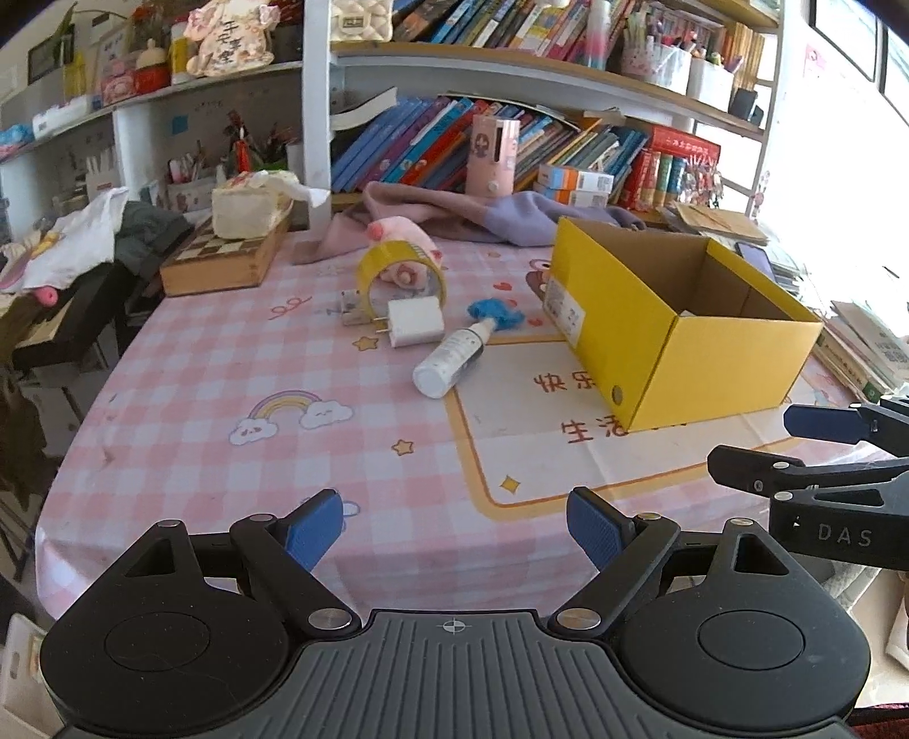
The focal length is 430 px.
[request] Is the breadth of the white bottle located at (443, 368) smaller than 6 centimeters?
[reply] yes
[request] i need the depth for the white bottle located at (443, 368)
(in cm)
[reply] 34.6 centimeters
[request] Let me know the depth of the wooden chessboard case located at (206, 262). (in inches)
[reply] 18.1 inches
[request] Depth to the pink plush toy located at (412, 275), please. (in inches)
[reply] 16.8 inches
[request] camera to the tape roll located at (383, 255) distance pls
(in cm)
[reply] 38.8 centimeters
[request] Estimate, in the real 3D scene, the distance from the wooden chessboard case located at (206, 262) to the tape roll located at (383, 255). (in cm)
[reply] 26.4 centimeters
